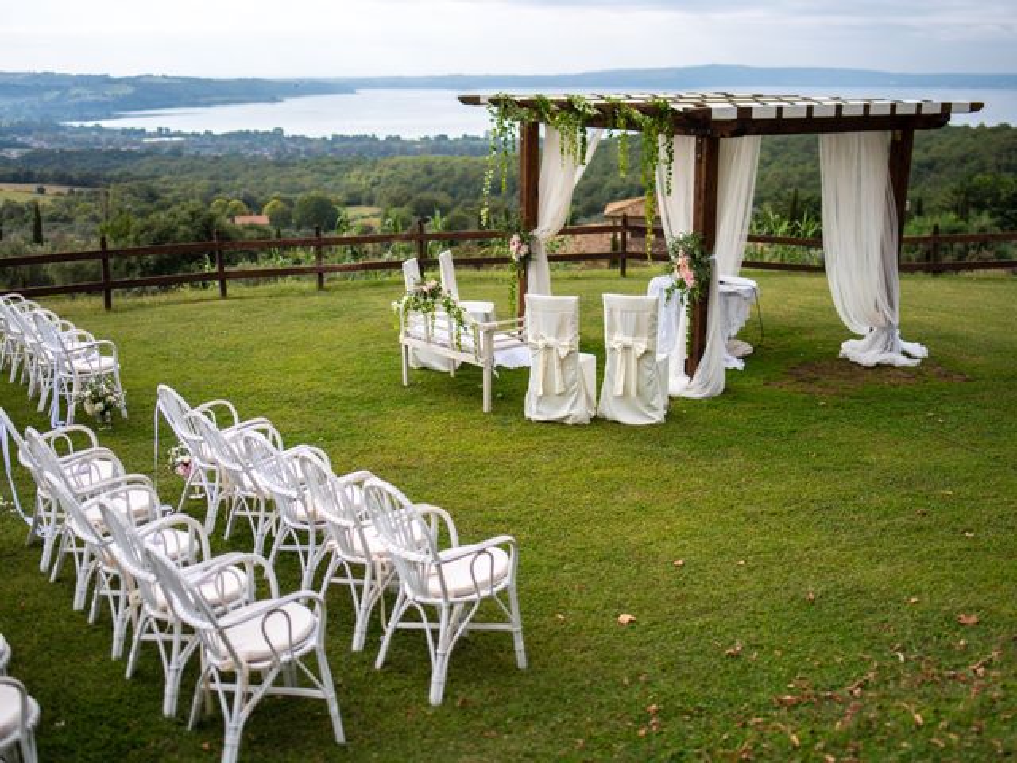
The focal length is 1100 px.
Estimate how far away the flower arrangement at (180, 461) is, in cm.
728.9
